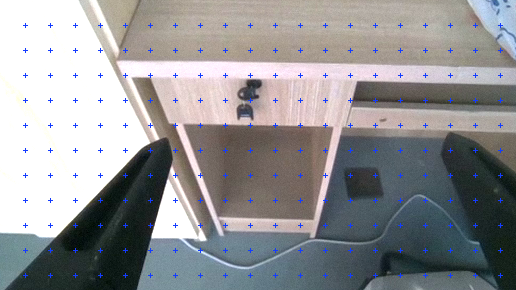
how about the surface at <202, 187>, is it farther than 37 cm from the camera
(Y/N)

Y

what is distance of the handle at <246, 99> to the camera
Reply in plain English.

Close to 48.7 cm.

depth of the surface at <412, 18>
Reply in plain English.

The surface at <412, 18> sits about 49.1 cm away.

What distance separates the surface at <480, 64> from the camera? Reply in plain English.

43.8 cm.

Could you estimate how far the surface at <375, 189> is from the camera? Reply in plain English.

110.3 cm.

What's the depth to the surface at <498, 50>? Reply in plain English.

I'd say 45.1 cm.

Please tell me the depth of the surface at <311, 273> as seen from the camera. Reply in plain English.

Around 96.3 cm.

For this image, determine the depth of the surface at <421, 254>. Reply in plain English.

97.8 cm.

